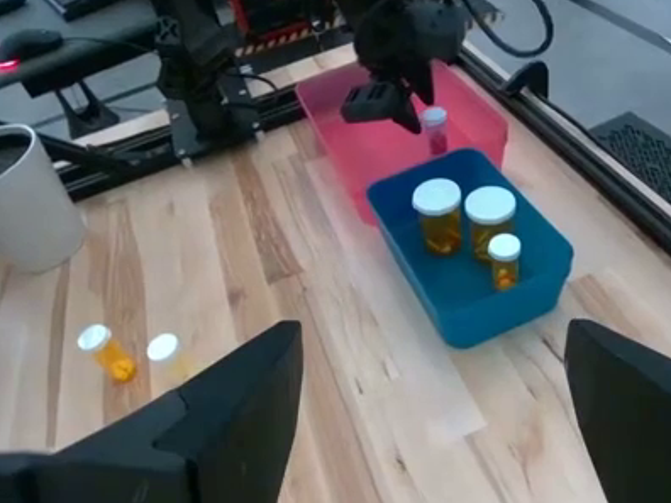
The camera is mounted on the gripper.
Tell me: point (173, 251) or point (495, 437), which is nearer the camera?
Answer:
point (495, 437)
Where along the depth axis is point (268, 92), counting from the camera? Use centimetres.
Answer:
86.4
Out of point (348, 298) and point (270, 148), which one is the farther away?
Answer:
point (270, 148)
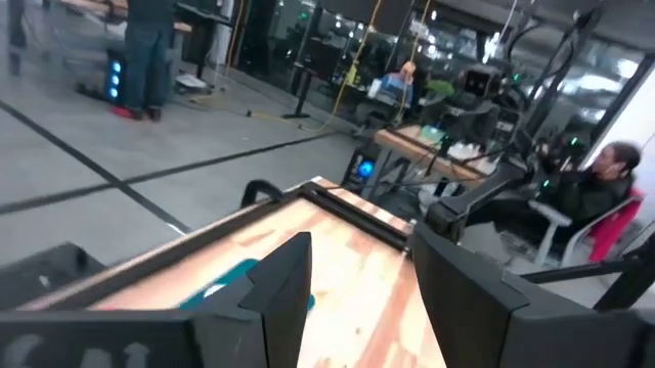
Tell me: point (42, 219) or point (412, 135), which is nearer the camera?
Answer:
point (42, 219)
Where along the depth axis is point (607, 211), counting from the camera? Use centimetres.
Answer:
191.6
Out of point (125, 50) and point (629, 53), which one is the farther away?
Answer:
point (629, 53)
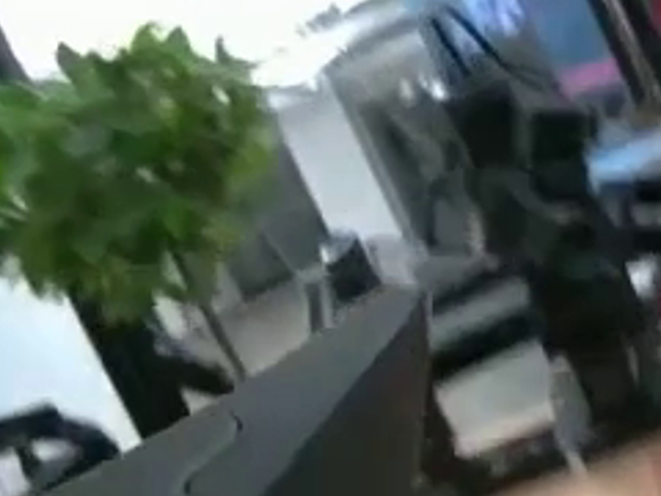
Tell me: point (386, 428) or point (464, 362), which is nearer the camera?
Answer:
point (386, 428)
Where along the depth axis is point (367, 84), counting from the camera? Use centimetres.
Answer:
443.5
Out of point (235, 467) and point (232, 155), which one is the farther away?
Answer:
point (232, 155)
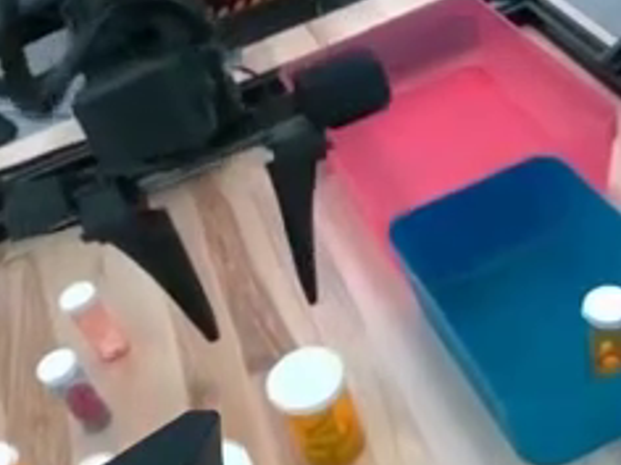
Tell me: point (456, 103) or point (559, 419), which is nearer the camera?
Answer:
point (559, 419)
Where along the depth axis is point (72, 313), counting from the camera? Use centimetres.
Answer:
63.4
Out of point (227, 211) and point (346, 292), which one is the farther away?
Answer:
point (227, 211)
